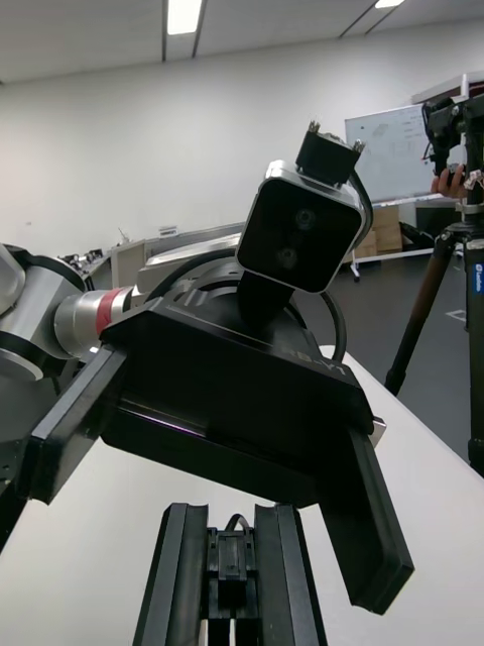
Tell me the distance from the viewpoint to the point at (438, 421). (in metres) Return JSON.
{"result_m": 2.0}
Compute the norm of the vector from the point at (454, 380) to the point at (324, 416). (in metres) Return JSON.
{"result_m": 2.5}
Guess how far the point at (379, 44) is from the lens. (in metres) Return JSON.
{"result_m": 4.7}
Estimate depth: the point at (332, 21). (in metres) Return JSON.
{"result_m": 4.2}
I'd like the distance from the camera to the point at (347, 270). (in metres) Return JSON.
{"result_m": 5.1}
